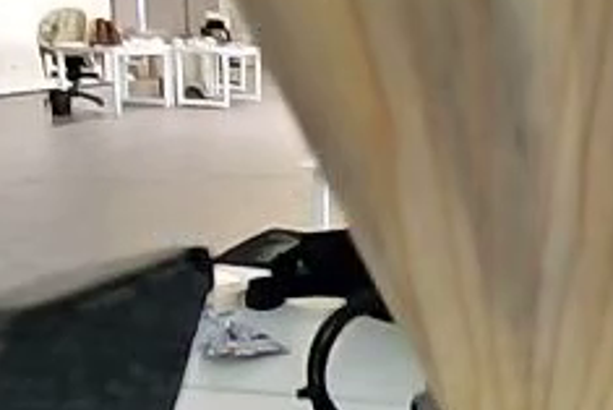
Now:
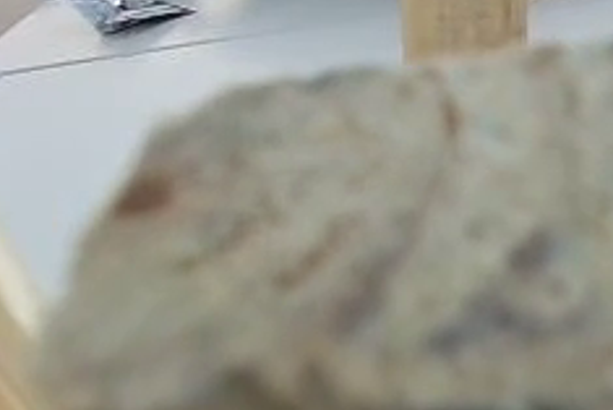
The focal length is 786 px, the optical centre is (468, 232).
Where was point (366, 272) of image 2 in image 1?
moved
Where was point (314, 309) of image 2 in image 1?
moved
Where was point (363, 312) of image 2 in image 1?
moved
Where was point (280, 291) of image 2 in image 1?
moved
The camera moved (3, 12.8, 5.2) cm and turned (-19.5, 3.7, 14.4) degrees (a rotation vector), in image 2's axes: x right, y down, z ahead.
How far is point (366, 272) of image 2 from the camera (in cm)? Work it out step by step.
Match in image 1: it moved, so can't triangulate
Depth by eye ≈ 5.1 cm
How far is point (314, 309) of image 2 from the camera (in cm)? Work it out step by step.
Match in image 1: it moved, so can't triangulate
Depth by eye ≈ 5.0 cm
